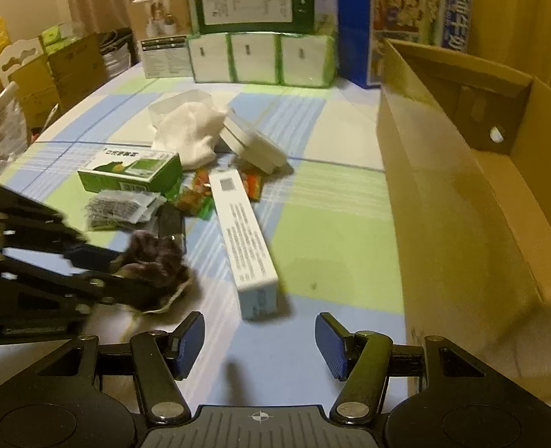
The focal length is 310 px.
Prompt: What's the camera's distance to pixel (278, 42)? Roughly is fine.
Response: It's 18 inches away.

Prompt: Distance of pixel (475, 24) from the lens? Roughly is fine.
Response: Roughly 19 inches.

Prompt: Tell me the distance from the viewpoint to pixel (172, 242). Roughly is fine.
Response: Roughly 8 inches from the viewpoint.

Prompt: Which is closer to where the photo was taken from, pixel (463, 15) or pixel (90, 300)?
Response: That's pixel (90, 300).

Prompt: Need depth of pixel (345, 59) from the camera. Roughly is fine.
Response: Around 20 inches.

